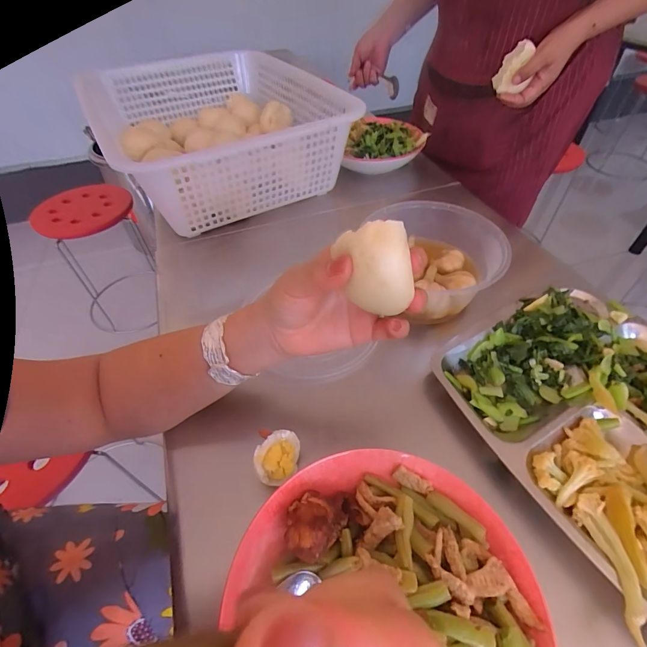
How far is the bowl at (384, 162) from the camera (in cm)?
67.6
